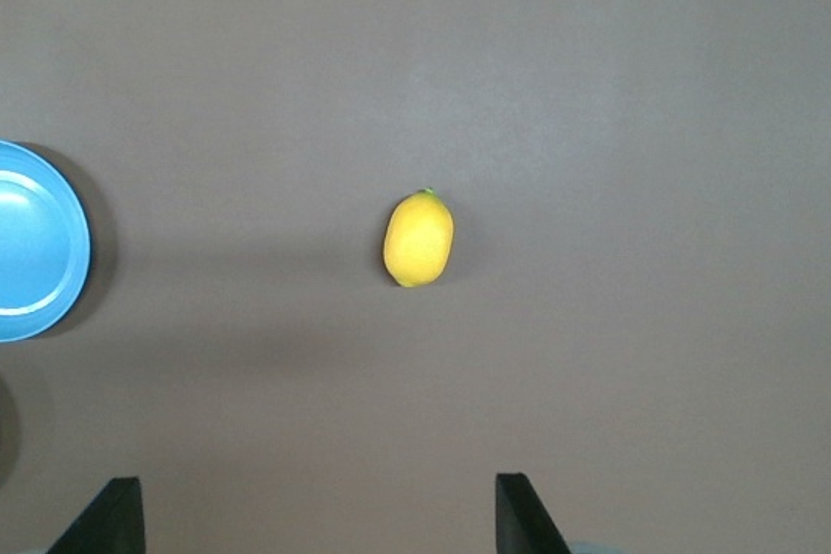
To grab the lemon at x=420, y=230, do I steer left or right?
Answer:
right
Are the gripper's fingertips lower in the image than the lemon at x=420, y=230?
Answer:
yes
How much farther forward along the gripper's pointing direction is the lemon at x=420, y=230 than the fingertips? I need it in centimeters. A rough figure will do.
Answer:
37
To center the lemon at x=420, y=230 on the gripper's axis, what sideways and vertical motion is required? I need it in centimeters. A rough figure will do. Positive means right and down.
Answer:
(7, -5)
